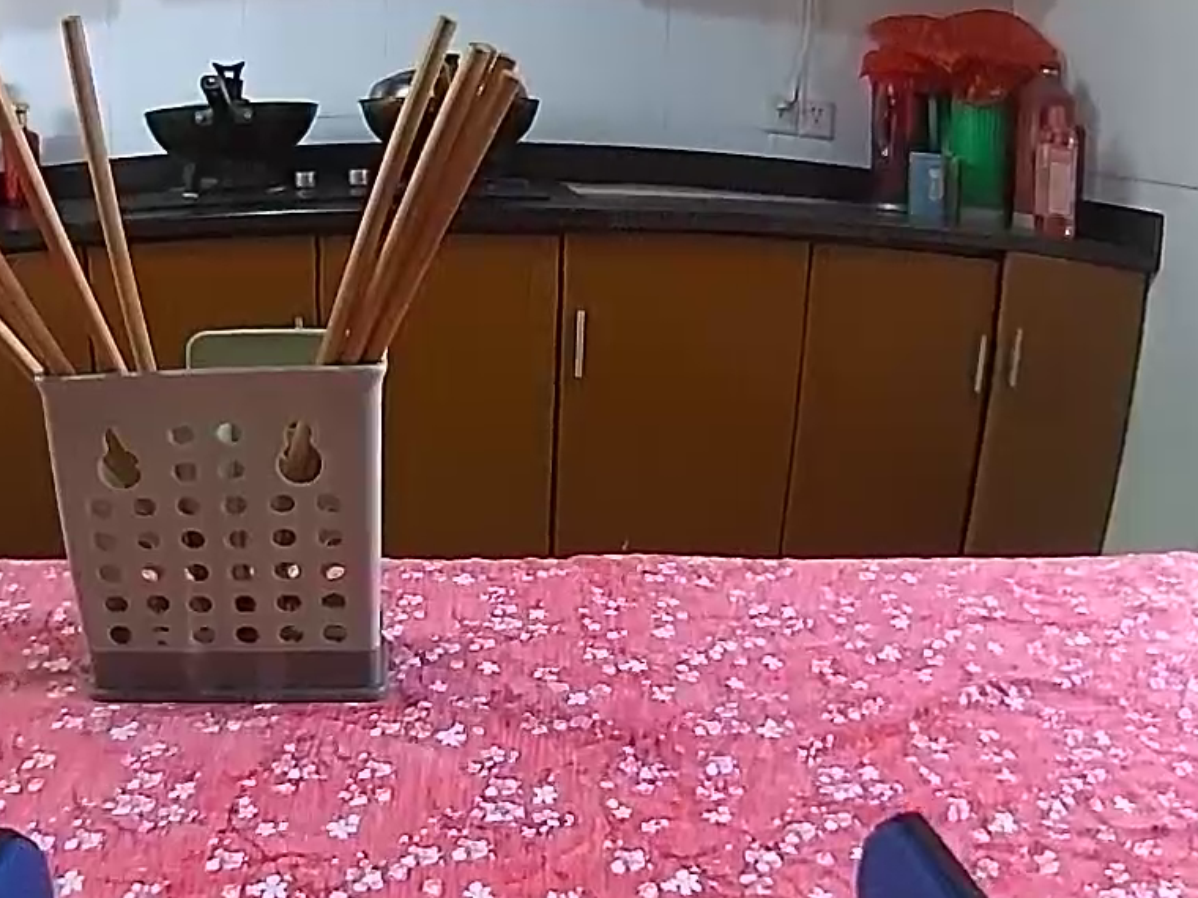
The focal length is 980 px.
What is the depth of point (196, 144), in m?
1.589
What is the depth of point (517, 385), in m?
1.575
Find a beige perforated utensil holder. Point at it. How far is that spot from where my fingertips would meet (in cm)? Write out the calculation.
Where the fingertips would meet: pixel (466, 819), depth ≈ 12.9 cm
Beige perforated utensil holder: pixel (218, 541), depth ≈ 38.0 cm
Forward = object depth − fingertip depth = 38.0 − 12.9 = 25.1 cm
Right of the fingertips ≈ -9.6 cm
Down from the fingertips ≈ -4.0 cm
Total distance = √(forward² + right² + down²) = √(25.1² + (-9.6)² + (-4.0)²) = 27.2 cm
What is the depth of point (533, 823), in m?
0.335
